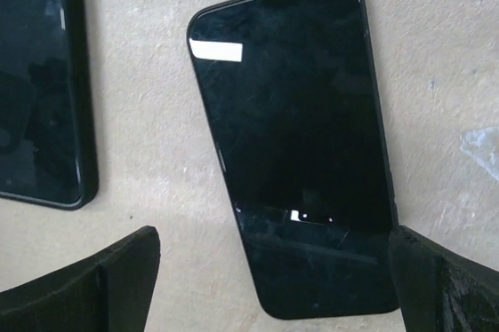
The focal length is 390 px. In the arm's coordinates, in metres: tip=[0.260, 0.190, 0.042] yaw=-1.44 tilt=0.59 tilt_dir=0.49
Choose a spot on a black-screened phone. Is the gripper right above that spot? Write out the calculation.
Black-screened phone: at (280, 42)
Where the gripper would land: (287, 210)
Gap right in the picture ≈ -0.003 m
Gap up in the picture ≈ 0.070 m
Picture right, in the arm's axes = (cos(yaw), sin(yaw)) = (cos(-1.44), sin(-1.44)) = (0.130, -0.991)
Picture up, in the arm's axes = (-sin(yaw), cos(yaw)) = (0.991, 0.130)
Move = gap right × picture right + gap up × picture up = -0.003 × (0.130, -0.991) + 0.070 × (0.991, 0.130) = (0.069, 0.012) m
New position = tip + move = (0.260, 0.190) + (0.069, 0.012) = (0.329, 0.202) m
Distance to move = √(0.069² + 0.012²) = 0.070 m
Lined up (within 0.02 m)? 0.070 ≥ 0.02, so no
